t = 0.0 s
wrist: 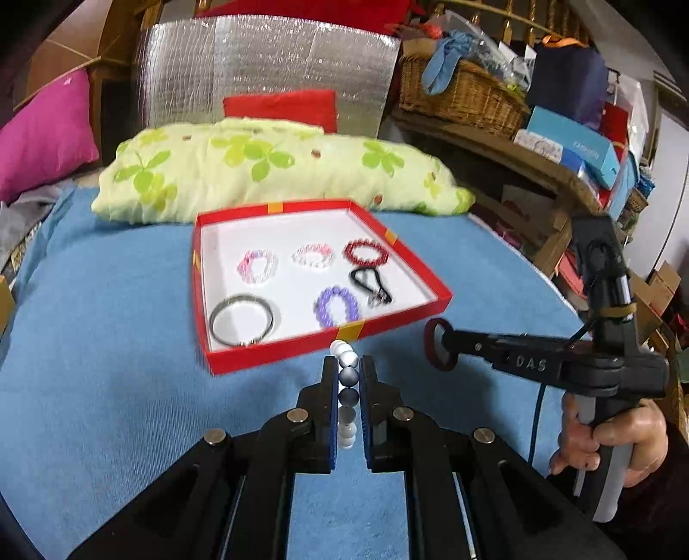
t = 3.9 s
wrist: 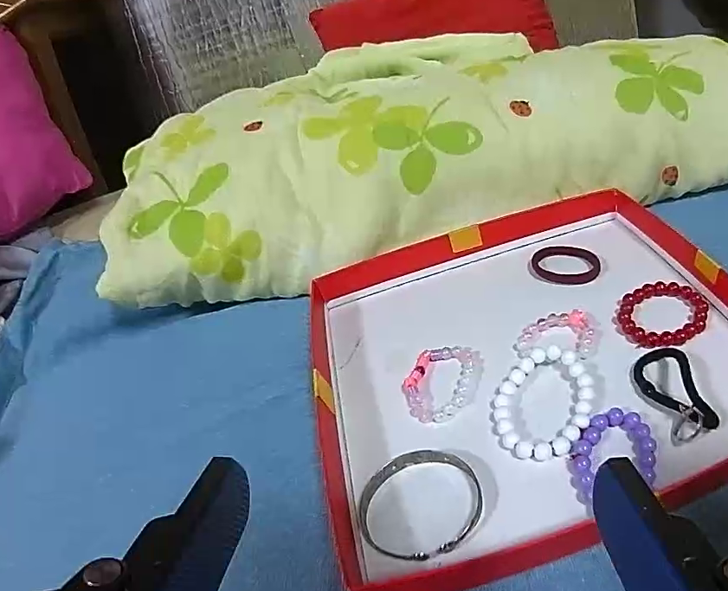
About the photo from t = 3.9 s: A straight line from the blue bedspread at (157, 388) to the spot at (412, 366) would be 0.216 metres long.
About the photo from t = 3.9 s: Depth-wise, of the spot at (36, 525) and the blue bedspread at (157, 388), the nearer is the spot at (36, 525).
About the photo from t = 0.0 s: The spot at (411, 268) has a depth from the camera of 0.345 metres.
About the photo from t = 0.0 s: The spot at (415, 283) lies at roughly 0.336 metres from the camera.
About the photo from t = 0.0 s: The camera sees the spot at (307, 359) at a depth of 0.226 metres.
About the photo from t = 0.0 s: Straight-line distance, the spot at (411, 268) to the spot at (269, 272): 0.183 metres.
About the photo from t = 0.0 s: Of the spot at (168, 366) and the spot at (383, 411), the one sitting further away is the spot at (168, 366).
